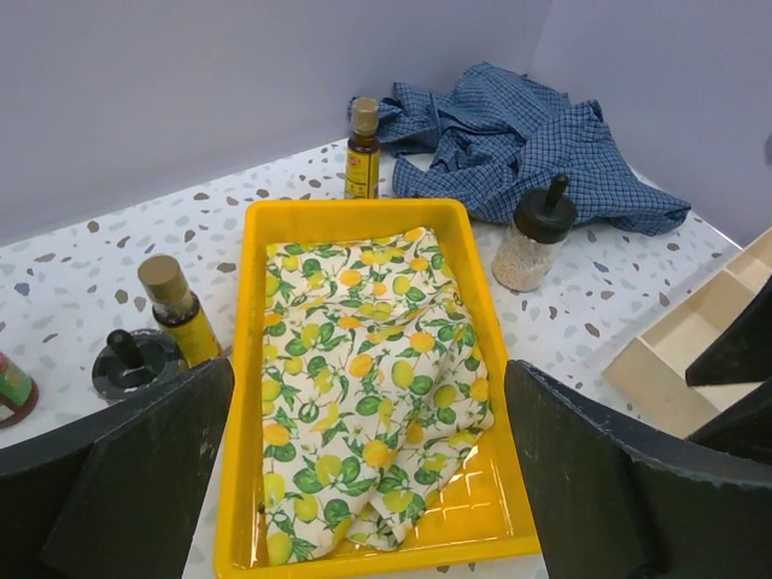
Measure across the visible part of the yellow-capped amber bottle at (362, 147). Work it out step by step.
Actual span ~ 3.5 cm
Opposite edges: (348, 147), (379, 149)
Span in pixels = sqrt((379 - 348)**2 + (149 - 147)**2) = 31 px
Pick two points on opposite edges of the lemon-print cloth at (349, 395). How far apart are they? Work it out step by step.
Actual span ~ 20.3 cm
Opposite edges: (263, 406), (486, 380)
Span in pixels = sqrt((486 - 263)**2 + (406 - 380)**2) = 225 px
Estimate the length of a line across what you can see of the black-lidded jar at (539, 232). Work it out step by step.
Actual span ~ 5.6 cm
Opposite edges: (514, 219), (561, 244)
Span in pixels = sqrt((561 - 514)**2 + (244 - 219)**2) = 53 px
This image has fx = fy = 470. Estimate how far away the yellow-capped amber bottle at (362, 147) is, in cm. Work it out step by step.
Depth = focal length * actual span / span in pixels = 470 * 3.5 / 31 = 53.1 cm
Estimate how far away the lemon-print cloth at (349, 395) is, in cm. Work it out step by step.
Depth = focal length * actual span / span in pixels = 470 * 20.3 / 225 = 42.4 cm
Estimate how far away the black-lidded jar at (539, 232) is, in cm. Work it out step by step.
Depth = focal length * actual span / span in pixels = 470 * 5.6 / 53 = 49.7 cm
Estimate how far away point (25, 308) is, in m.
0.48
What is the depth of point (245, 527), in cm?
35.2
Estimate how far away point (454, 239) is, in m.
0.54
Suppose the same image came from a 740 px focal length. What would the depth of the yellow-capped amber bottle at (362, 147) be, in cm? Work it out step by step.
Depth = focal length * actual span / span in pixels = 740 * 3.5 / 31 = 83.5 cm
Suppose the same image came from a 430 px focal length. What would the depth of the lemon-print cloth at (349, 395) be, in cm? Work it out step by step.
Depth = focal length * actual span / span in pixels = 430 * 20.3 / 225 = 38.8 cm
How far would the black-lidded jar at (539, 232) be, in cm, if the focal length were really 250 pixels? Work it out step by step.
Depth = focal length * actual span / span in pixels = 250 * 5.6 / 53 = 26.4 cm
